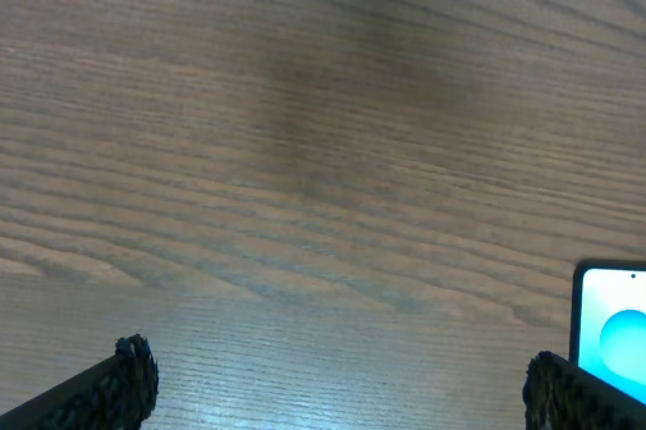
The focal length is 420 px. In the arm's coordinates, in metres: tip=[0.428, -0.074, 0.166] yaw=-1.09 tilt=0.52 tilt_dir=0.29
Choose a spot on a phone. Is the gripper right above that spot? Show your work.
Phone: pixel (628, 293)
Spot straight below the gripper: (309, 297)
Offset right in the image ≈ 0.213 m
Offset up in the image ≈ 0.004 m
Image right, in the arm's axes = (cos(yaw), sin(yaw)) = (cos(-1.09), sin(-1.09)) = (0.462, -0.887)
Image up, in the arm's axes = (-sin(yaw), cos(yaw)) = (0.887, 0.462)
Move = offset right × image right + offset up × image up = 0.213 × (0.462, -0.887) + 0.004 × (0.887, 0.462) = (0.102, -0.187) m
New position = tip + move = (0.428, -0.074) + (0.102, -0.187) = (0.530, -0.261) m
Length of the move = √(0.102² + (-0.187)²) = 0.213 m
Lined up (within 0.02 m)? 0.213 ≥ 0.02, so no
